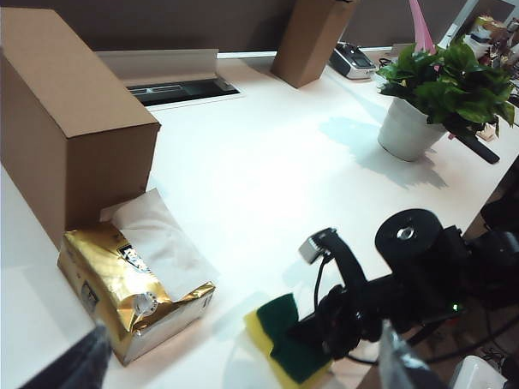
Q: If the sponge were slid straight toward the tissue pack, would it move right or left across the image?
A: left
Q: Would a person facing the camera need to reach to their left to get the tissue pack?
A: no
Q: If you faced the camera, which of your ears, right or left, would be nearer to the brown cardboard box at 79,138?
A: right
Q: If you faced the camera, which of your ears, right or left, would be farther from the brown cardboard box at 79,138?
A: left
